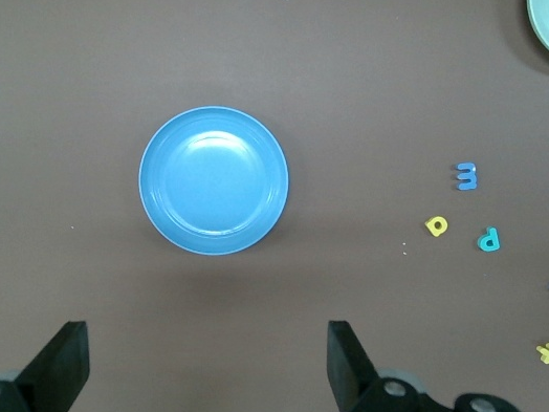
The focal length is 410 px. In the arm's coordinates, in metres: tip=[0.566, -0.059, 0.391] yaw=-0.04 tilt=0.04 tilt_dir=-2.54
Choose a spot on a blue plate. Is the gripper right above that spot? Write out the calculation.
Blue plate: pixel (214, 181)
Going straight down, the gripper lands at: (237, 189)
Gap right in the image: about -0.031 m
Gap up in the image: about 0.011 m
Image right, in the arm's axes = (cos(yaw), sin(yaw)) = (cos(-0.04), sin(-0.04)) = (0.999, -0.040)
Image up, in the arm's axes = (-sin(yaw), cos(yaw)) = (0.040, 0.999)
Move = gap right * image right + gap up * image up = -0.031 * (0.999, -0.040) + 0.011 * (0.040, 0.999) = (-0.031, 0.012) m
Goal = tip + move = (0.566, -0.059) + (-0.031, 0.012) = (0.535, -0.047) m
Distance to move = sqrt((-0.031)^2 + 0.012^2) = 0.033 m
Lined up (within 0.02 m)? 0.033 >= 0.02, so no
